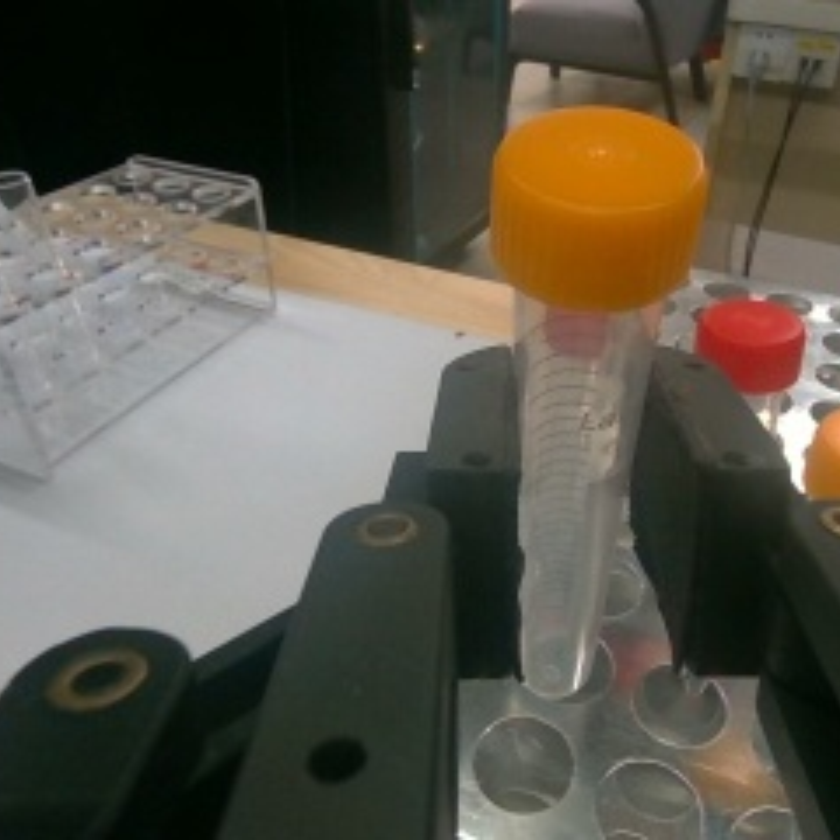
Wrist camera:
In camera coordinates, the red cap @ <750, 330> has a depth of 6 in.
